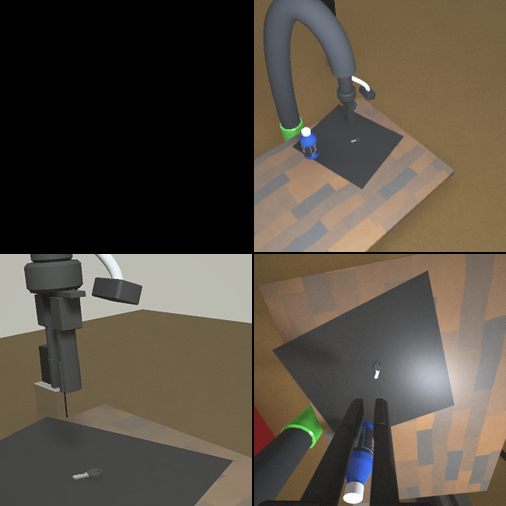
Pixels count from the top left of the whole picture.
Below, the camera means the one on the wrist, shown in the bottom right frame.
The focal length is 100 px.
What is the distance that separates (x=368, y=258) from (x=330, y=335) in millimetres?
1057

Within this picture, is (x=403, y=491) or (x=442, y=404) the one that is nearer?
(x=442, y=404)

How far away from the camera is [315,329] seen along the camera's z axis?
0.628ft

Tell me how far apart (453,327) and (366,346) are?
178mm

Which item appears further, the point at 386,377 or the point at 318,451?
the point at 318,451

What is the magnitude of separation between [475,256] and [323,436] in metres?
1.84

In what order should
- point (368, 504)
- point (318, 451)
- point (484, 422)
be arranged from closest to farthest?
point (484, 422), point (368, 504), point (318, 451)

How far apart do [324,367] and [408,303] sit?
21.2 centimetres

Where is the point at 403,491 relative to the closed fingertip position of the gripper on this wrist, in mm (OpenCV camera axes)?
(102, 402, 268)

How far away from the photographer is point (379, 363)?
8.46 inches

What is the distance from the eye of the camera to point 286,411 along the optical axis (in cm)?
123.7

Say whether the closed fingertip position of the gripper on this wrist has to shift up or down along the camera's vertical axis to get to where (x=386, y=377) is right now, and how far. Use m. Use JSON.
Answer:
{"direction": "up", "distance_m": 0.038}

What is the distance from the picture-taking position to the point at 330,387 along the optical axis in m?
0.23

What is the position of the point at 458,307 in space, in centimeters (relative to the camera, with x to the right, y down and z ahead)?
(14.6, -13.6, 18.3)

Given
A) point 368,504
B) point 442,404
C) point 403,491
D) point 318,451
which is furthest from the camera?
point 318,451

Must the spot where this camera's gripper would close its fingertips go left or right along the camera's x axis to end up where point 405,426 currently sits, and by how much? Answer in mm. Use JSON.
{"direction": "right", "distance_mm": 84}

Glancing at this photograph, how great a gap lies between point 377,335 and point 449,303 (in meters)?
0.14

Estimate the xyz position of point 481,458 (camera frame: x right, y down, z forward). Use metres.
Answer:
(0.334, 0.257, 0.320)

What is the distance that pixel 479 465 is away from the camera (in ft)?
1.09

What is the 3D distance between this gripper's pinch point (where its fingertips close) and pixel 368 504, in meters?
1.49

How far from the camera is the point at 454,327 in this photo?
0.19 m

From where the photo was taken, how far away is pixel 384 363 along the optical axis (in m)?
0.21

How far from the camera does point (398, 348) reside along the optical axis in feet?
0.67

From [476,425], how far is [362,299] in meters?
0.42

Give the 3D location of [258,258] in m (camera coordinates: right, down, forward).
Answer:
(-0.959, -0.963, 0.770)

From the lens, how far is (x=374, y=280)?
168 millimetres
